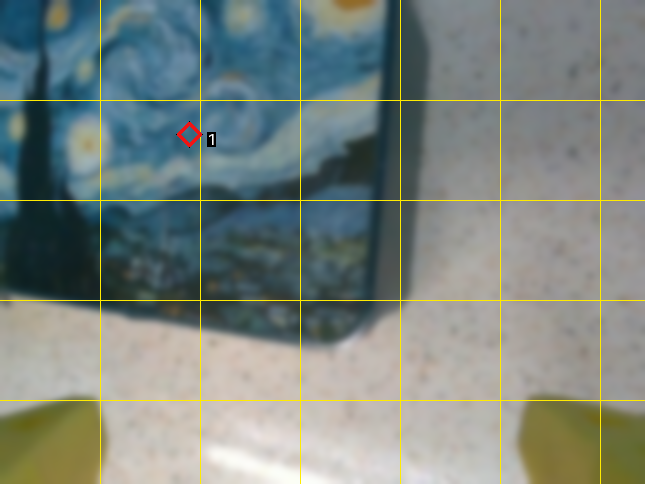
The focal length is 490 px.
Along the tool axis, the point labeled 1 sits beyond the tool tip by ninety-five millimetres.
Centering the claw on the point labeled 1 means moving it forty millimetres to the left and thirty-one millimetres up.
